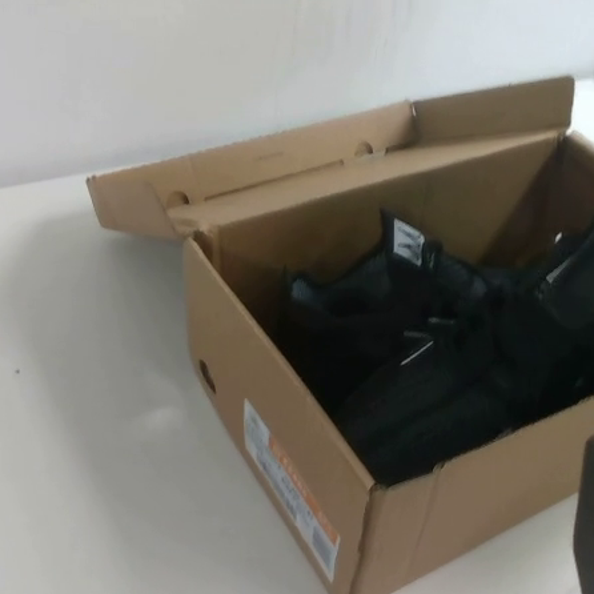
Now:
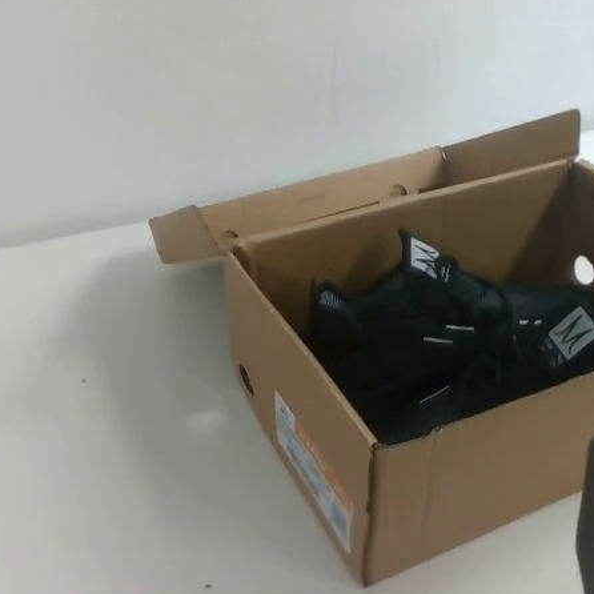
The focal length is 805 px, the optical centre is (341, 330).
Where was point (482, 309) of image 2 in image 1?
[469, 301]
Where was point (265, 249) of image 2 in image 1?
[229, 233]
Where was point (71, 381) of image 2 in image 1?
[2, 371]
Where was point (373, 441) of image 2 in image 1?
[371, 483]
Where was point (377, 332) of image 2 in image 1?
[357, 328]
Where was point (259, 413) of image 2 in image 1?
[221, 413]
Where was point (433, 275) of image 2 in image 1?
[417, 262]
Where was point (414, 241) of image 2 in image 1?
[398, 224]
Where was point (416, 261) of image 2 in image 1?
[399, 247]
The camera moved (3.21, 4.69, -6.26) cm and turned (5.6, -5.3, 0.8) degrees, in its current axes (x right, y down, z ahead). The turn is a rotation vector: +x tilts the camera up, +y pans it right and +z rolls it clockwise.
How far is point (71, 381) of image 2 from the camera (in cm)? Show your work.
In image 1: (2, 371)
Lens distortion: small
Corrected for the turn = (2, 371) rotated by (-5.6, 5.3, -0.8) degrees = (85, 452)
Shift in y = 452 - 381 = 71 px
Pixels from centre = 452 - 330 = 122 px
Depth = (focal length * move down - pixels from centre * move ahead) / shift = (805 * 4.69 - 122 * (-6.26)) / 71 = (3775.45 - (-763.72)) / 71 = 4539.17 / 71 = 63.9 cm
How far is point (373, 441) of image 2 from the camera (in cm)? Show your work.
In image 1: (371, 483)
Lens distortion: small
Corrected for the turn = (371, 483) rotated by (-5.6, 5.3, -0.8) degrees = (450, 567)
Shift in y = 567 - 441 = 126 px
Pixels from centre = 567 - 330 = 237 px
Depth = (focal length * move down - pixels from centre * move ahead) / shift = (805 * 4.69 - 237 * (-6.26)) / 126 = (3775.45 - (-1483.62)) / 126 = 5259.07 / 126 = 41.7 cm
